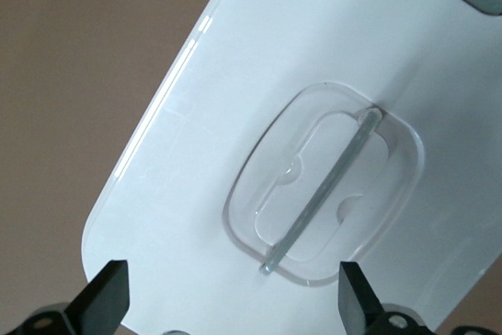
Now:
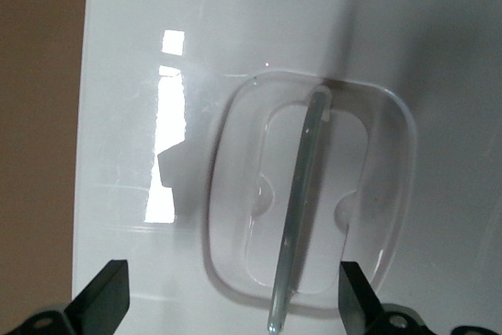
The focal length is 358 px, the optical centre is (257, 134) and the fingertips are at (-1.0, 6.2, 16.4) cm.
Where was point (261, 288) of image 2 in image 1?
[258, 242]
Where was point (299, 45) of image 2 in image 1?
[367, 74]
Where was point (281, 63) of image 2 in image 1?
[349, 81]
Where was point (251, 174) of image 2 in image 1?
[290, 152]
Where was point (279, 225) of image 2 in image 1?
[296, 199]
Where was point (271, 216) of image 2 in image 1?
[292, 189]
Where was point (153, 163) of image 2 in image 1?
[222, 113]
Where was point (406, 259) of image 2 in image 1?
[378, 259]
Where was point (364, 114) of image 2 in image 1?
[391, 142]
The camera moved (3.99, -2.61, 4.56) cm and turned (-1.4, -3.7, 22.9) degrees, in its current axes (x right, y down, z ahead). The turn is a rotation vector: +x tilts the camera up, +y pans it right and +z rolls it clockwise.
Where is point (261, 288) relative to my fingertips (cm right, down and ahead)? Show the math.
Match in image 1: (258, 242)
Lens distortion: small
With the camera's turn undone = (258, 242) rotated by (1.4, 3.7, -22.9) degrees = (321, 220)
Parallax in y = 220 - 288 = -68 px
Pixels from centre = 220 - 134 = 86 px
Depth = (focal length · move down - pixels from centre · move ahead) / parallax = (358 · (-2.61) - 86 · 4.56) / (-68) = (-934.38 - 392.16) / (-68) = -1326.54 / (-68) = 19.5 cm
Right of the camera = (x - centre x) · depth / focal length = (261 - 257) · 19.5 / 358 = 0.2 cm
Down from the camera = (y - centre y) · depth / focal length = (288 - 134) · 19.5 / 358 = 8.4 cm
Offset = (right, down, depth) - fingertips = (0.2, 8.4, 19.5) - (-1.0, 6.2, 16.4) = (1.2, 2.2, 3.1) cm
Between the fingers? no
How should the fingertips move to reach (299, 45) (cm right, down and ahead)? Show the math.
Match in image 1: (367, 74)
Lens distortion: small
With the camera's turn undone = (367, 74) rotated by (1.4, 3.7, -22.9) degrees = (358, 20)
Parallax in x = 358 - 299 = 59 px
Pixels from centre = 358 - 257 = 101 px
Depth = (focal length · move right - pixels from centre · move ahead) / parallax = (358 · 3.99 - 101 · 4.56) / 59 = (1428.42 - 460.56) / 59 = 967.86 / 59 = 16.4 cm
Right of the camera = (x - centre x) · depth / focal length = (299 - 257) · 16.4 / 358 = 1.9 cm
Down from the camera = (y - centre y) · depth / focal length = (45 - 134) · 16.4 / 358 = -4.1 cm
Offset = (right, down, depth) - fingertips = (1.9, -4.1, 16.4) - (-1.0, 6.2, 16.4) = (2.9, -10.3, 0.0) cm
Between the fingers? no
